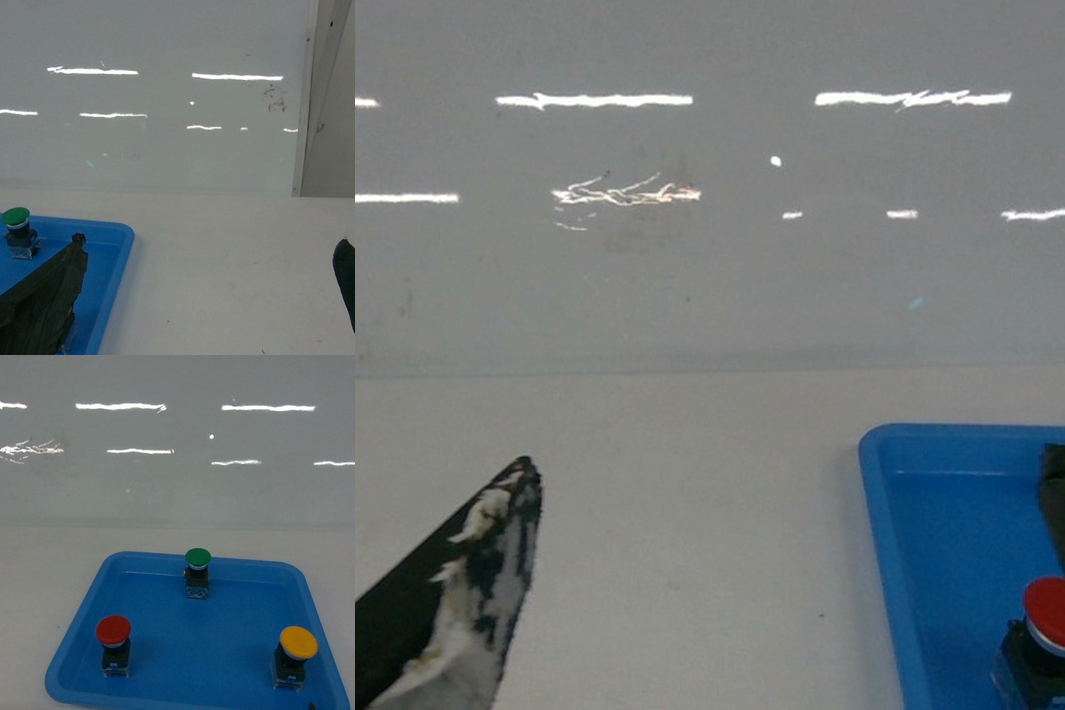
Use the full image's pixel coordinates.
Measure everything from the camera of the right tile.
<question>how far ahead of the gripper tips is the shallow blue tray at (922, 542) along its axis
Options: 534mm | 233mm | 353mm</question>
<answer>233mm</answer>
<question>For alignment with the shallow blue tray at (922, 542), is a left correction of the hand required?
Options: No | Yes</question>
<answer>No</answer>
